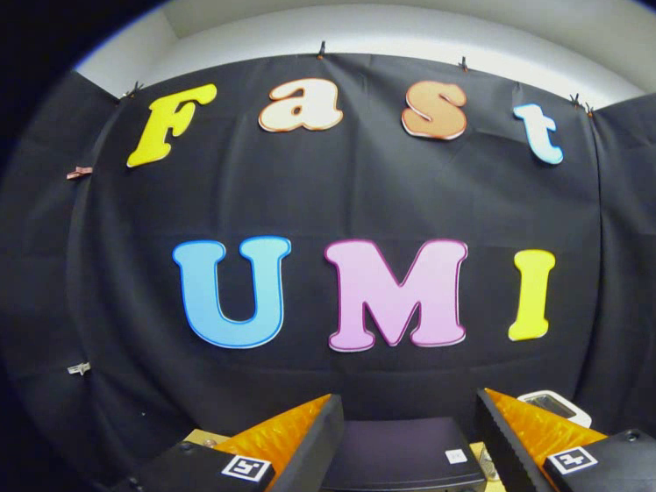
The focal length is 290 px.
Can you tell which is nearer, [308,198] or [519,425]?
[519,425]

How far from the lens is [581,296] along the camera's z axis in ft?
2.251

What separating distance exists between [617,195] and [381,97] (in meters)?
0.991

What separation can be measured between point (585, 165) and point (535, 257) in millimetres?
615

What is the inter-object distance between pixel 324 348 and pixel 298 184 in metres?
0.495

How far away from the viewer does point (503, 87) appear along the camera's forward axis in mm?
884

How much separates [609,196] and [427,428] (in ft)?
3.835

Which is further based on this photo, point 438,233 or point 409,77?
point 409,77

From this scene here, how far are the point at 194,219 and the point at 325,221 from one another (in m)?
0.378

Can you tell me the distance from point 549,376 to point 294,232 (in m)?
0.952

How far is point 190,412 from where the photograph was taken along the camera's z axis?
670mm

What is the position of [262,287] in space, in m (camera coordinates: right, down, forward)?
(-0.169, 0.113, 0.714)

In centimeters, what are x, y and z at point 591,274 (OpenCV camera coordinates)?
(92.1, 8.6, 70.1)

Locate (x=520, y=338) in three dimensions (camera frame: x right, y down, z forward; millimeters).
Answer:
(555, 307, 664)

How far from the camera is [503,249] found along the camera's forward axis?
723 mm

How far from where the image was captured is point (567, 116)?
85.6cm

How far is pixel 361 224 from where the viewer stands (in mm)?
744

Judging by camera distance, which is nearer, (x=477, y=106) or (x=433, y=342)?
(x=433, y=342)

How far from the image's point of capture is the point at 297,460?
7.6cm

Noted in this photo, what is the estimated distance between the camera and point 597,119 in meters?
0.798

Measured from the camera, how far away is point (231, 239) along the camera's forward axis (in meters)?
0.742
